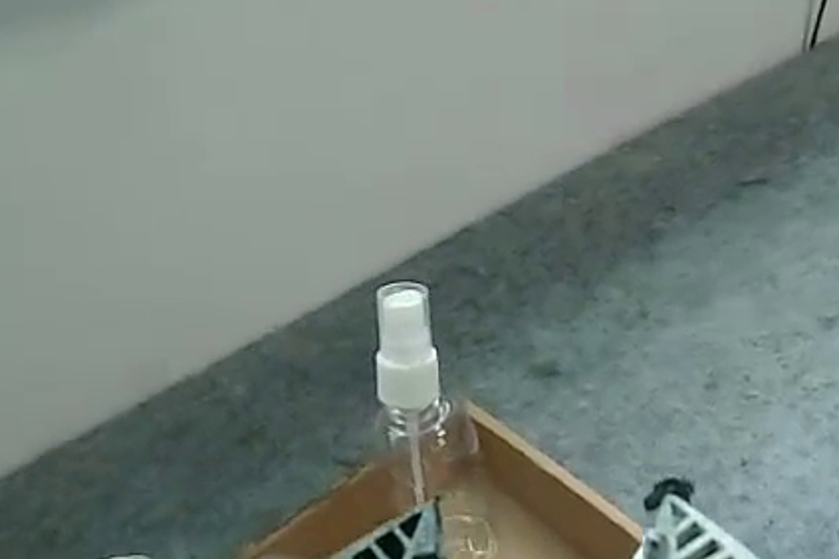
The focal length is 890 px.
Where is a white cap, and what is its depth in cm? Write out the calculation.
Position in the image: (409, 383)
Edge pixels: (402, 282), (409, 408)
Span in pixels = sqrt((409 - 402)^2 + (408 - 282)^2) = 126 px
Real span ≈ 4.6 cm
Depth = focal length * real span / span in pixels = 890 * 4.6 / 126 = 32.5 cm
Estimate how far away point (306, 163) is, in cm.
49.8
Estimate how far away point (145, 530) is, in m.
0.45
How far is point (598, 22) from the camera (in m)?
0.56
